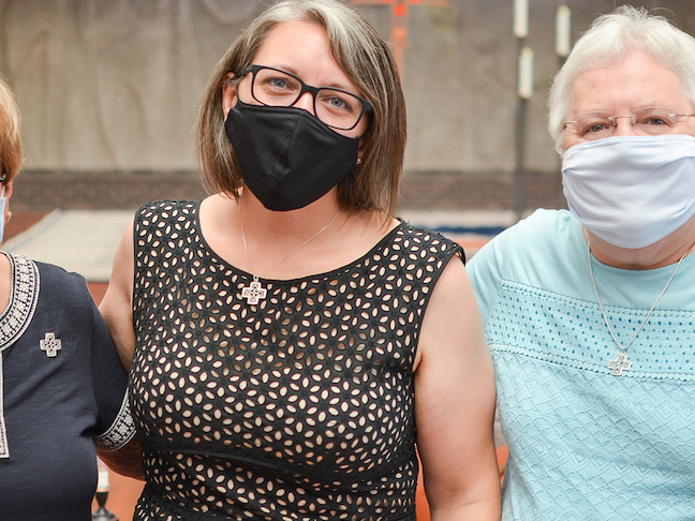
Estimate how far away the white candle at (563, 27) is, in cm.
540.6
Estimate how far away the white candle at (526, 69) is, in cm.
615.6
